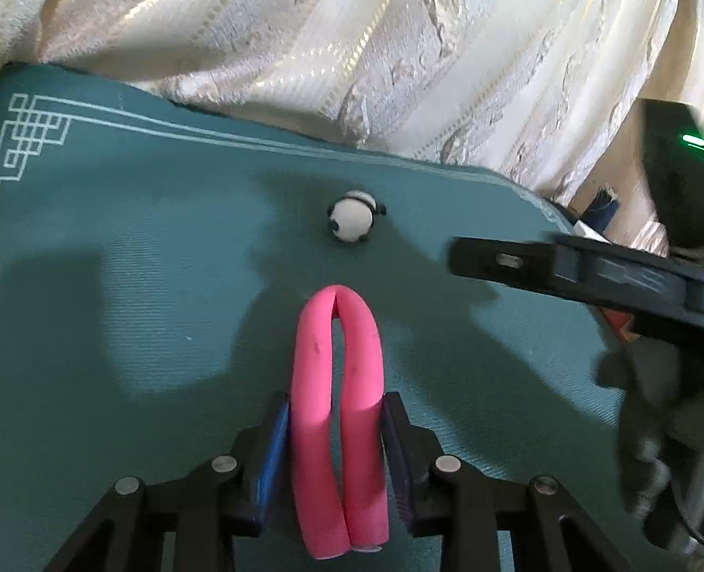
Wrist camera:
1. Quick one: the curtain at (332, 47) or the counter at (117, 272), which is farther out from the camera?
the curtain
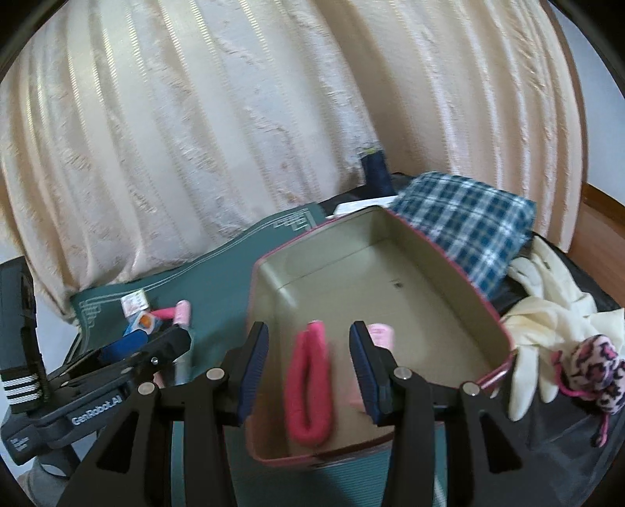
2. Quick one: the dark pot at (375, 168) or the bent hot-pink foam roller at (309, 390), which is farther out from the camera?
the dark pot
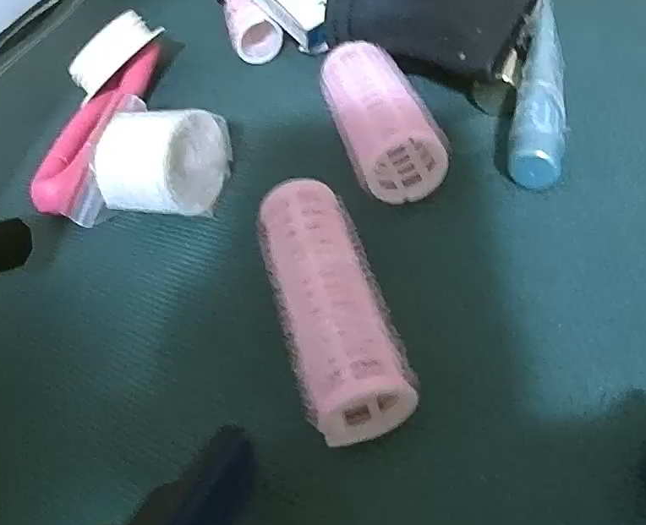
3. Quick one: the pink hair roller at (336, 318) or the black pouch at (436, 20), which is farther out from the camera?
the black pouch
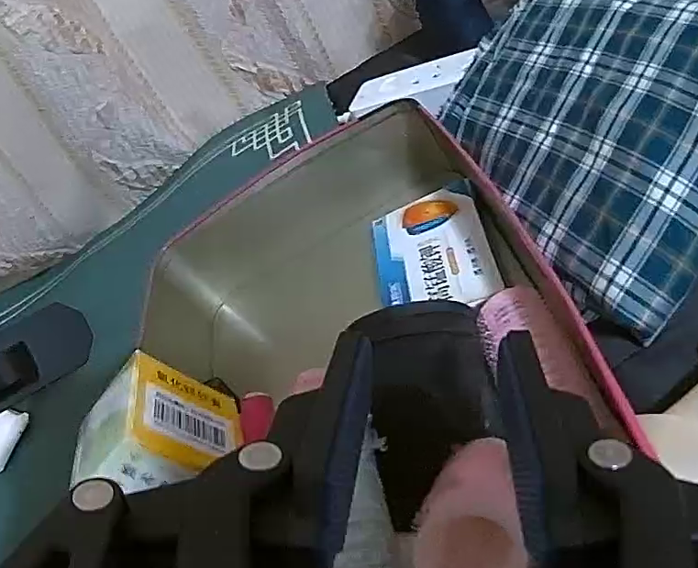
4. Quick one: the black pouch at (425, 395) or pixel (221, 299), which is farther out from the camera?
pixel (221, 299)
